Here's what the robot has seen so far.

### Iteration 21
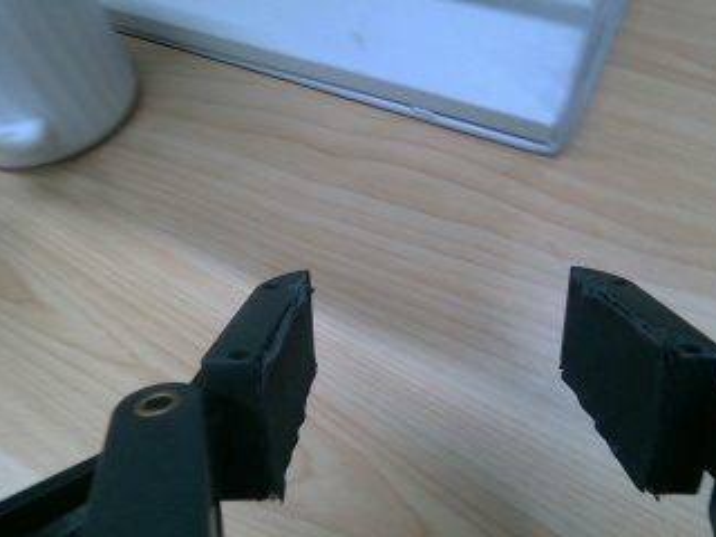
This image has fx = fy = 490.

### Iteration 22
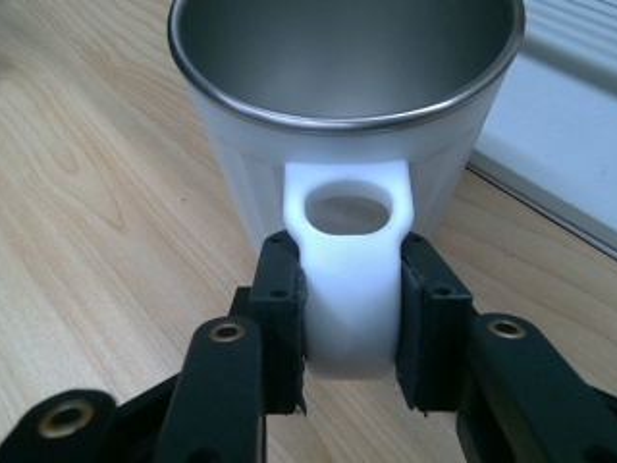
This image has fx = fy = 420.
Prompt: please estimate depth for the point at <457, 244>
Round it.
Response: around 0.18m

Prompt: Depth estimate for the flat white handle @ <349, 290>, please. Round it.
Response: around 0.08m

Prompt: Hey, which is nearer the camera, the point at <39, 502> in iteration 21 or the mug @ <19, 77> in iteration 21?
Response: the point at <39, 502> in iteration 21

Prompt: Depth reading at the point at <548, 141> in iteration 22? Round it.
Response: around 0.19m

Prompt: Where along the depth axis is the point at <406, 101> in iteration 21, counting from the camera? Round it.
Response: around 0.21m

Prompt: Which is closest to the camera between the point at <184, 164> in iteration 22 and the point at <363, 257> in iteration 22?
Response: the point at <363, 257> in iteration 22

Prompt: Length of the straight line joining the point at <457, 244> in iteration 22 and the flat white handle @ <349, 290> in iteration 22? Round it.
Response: around 0.12m

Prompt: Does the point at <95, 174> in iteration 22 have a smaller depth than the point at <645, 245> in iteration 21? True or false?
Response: false

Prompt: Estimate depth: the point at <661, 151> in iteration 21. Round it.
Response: around 0.19m

